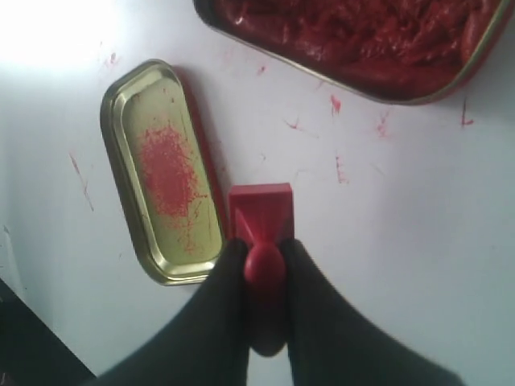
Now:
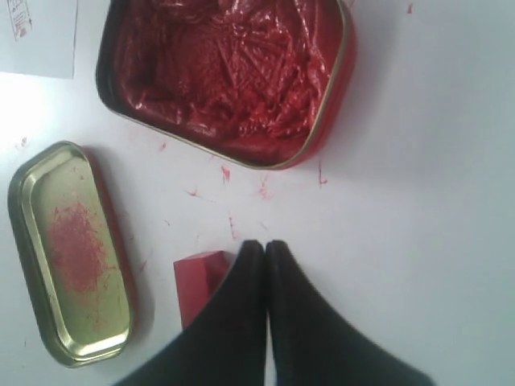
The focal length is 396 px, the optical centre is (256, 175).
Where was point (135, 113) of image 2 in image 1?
[234, 29]
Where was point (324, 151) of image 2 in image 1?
[474, 83]
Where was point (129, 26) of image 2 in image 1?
out of view
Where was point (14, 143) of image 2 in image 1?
[103, 59]
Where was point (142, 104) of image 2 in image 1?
[242, 19]
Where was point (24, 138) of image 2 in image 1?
[113, 54]
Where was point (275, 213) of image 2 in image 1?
[395, 156]
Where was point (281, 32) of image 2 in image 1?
out of view
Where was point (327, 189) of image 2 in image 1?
[470, 132]
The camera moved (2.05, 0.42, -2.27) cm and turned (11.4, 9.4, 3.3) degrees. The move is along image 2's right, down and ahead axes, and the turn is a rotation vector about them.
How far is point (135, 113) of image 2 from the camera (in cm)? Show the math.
In image 1: (234, 29)
Lens distortion: small
Without the rotation = (234, 29) rotated by (-11.4, -9.4, -3.3) degrees = (164, 114)
Shift in x = 164 - 135 = 29 px
Pixels from centre = 164 - 256 = -92 px
Depth = (focal length × move right - pixels from centre × move ahead) / shift = (396 × 2.05 - (-92) × (-2.27)) / 29 = (811.8 - 208.84) / 29 = 602.96 / 29 = 20.8 cm
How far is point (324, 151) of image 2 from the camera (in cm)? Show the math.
In image 1: (474, 83)
Lens distortion: small
Without the rotation = (474, 83) rotated by (-11.4, -9.4, -3.3) degrees = (388, 158)
Shift in x = 388 - 324 = 64 px
Pixels from centre = 388 - 256 = 132 px
Depth = (focal length × move right - pixels from centre × move ahead) / shift = (396 × 2.05 - 132 × (-2.27)) / 64 = (811.8 - (-299.64)) / 64 = 1111.44 / 64 = 17.4 cm
